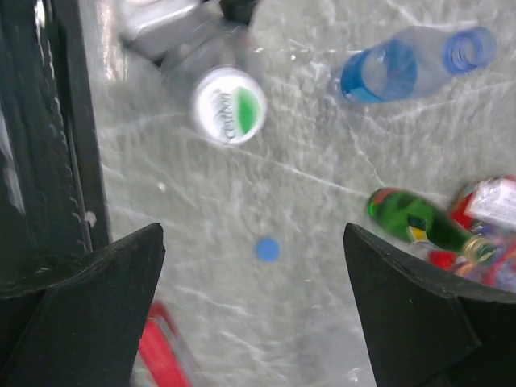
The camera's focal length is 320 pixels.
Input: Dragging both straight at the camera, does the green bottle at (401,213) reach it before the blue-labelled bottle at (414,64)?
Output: no
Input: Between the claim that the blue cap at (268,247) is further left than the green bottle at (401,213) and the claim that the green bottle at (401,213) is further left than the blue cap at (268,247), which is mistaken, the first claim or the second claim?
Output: the second claim
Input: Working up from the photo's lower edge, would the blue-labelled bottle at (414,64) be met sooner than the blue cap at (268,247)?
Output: no
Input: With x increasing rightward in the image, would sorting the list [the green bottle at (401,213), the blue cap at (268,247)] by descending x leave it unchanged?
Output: yes
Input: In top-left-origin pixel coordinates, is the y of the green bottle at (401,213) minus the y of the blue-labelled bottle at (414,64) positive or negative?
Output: positive
